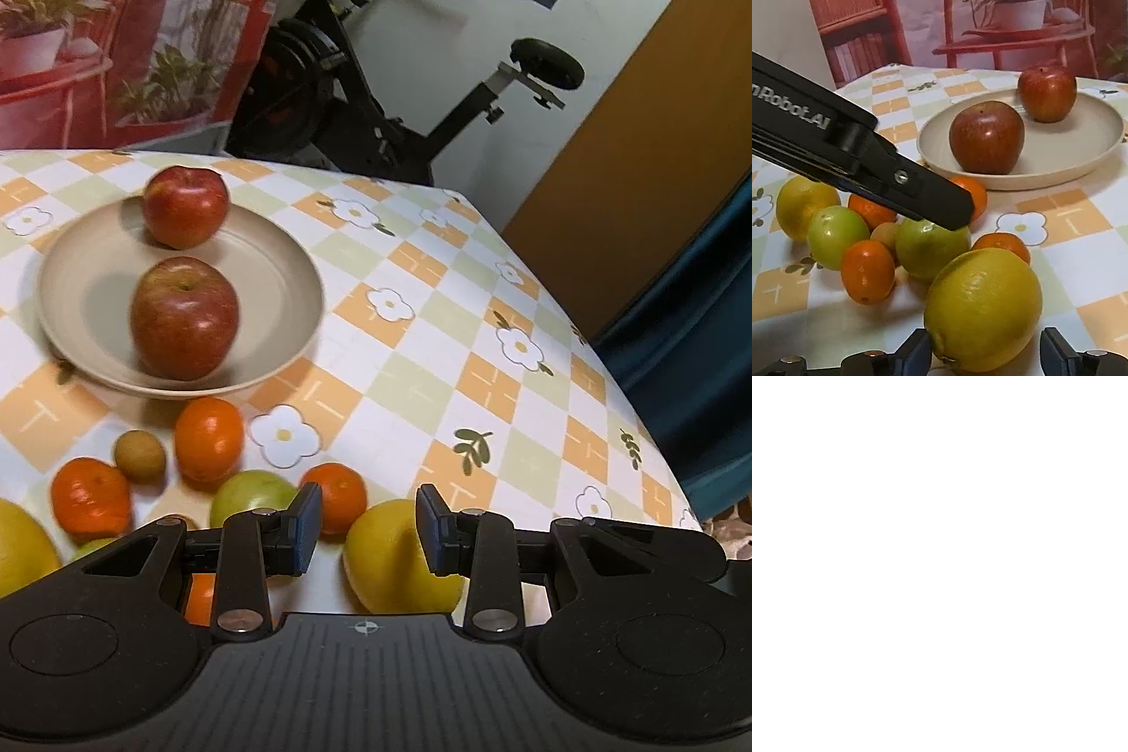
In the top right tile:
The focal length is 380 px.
Pixel (800, 66) lies at roughly 122.3 cm from the camera.
The real-world distance between the green fruit @ (928, 249) and the big yellow lemon @ (984, 309) is approximately 8.6 cm.
Pixel (899, 19) lies at a distance from pixel (800, 66) of about 49.0 cm.
Measured point to point, pixel (988, 359) and pixel (950, 101) are 41.8 cm apart.
The actual distance between pixel (926, 39) and pixel (761, 33) is close to 63.9 cm.
Weighing the big yellow lemon @ (984, 309) against pixel (926, 39) for camera distance, the nearer is the big yellow lemon @ (984, 309).
